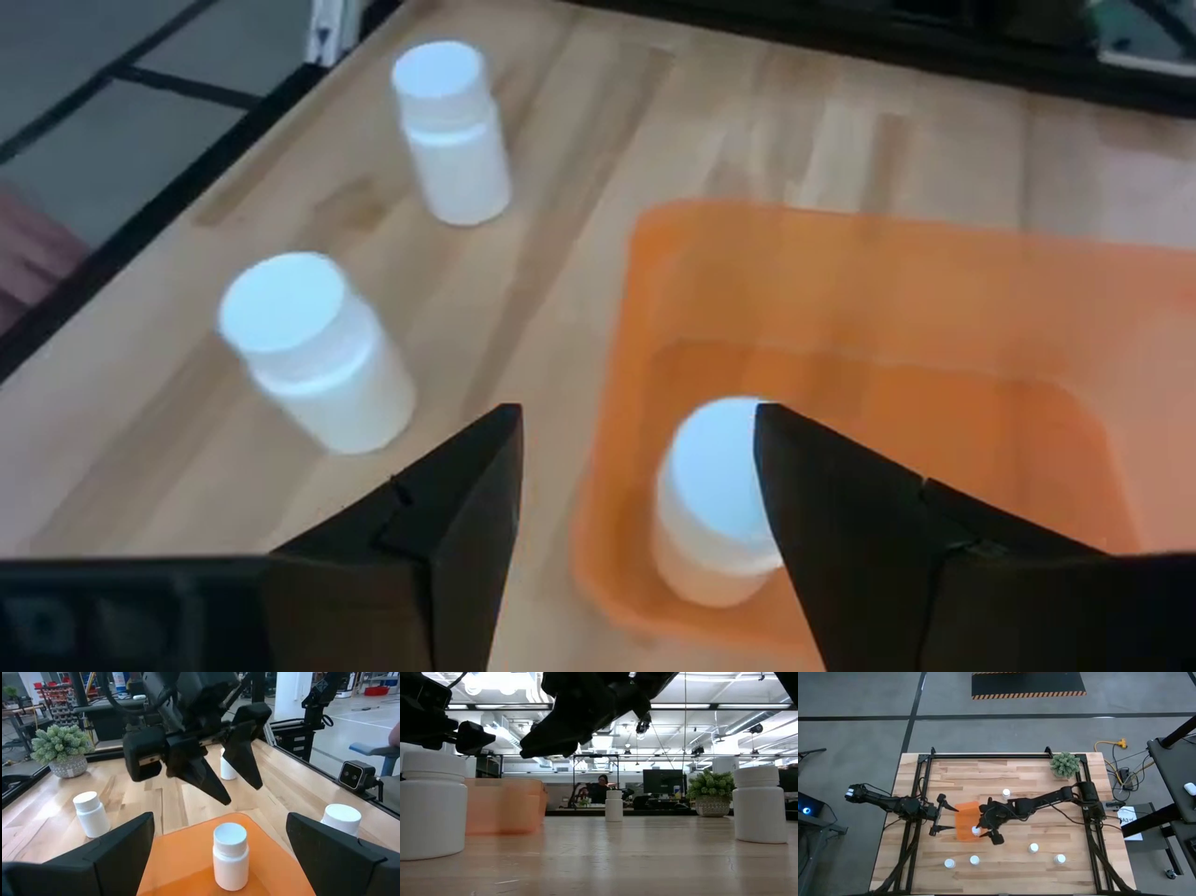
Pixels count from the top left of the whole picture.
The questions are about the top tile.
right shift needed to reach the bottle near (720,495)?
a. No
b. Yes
b. Yes
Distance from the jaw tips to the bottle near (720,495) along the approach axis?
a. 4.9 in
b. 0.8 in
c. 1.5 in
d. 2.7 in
b. 0.8 in
